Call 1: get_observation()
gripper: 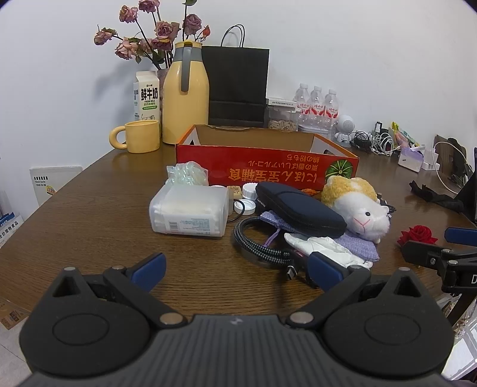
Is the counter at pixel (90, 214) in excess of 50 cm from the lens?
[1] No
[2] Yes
1
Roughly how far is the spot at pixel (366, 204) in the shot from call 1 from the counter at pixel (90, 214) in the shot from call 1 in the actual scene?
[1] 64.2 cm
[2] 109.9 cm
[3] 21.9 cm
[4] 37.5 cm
4
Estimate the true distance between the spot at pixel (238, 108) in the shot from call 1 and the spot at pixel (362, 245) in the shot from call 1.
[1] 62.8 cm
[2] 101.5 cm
1
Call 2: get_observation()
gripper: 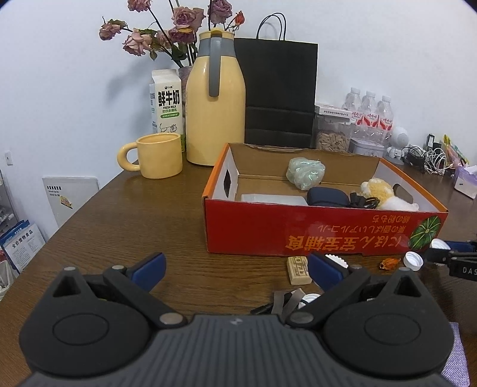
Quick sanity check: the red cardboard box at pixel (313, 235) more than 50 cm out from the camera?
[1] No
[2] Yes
1
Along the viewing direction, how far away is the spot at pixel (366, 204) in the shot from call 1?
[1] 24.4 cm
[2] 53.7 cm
1
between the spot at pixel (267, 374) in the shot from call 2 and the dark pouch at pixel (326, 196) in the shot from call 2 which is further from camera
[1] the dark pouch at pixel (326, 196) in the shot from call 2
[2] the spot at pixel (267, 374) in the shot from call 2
1
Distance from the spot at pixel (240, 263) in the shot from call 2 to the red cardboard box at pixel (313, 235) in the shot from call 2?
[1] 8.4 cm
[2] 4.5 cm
1
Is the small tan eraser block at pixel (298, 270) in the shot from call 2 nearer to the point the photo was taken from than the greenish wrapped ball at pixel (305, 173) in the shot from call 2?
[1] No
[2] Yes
2
